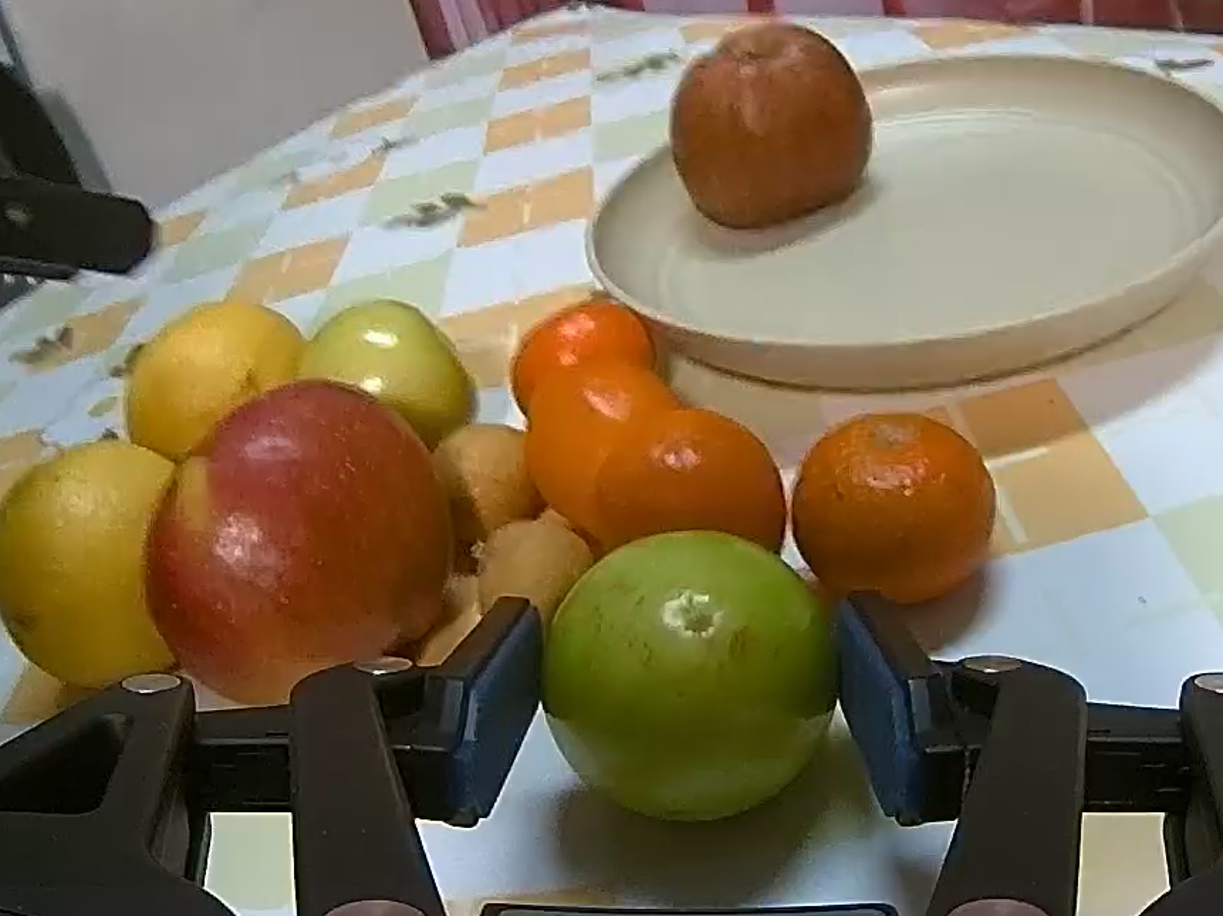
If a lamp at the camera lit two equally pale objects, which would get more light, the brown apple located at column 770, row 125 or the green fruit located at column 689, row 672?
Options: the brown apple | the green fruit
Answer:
the green fruit
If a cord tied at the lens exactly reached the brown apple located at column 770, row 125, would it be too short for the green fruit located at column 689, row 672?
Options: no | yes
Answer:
no
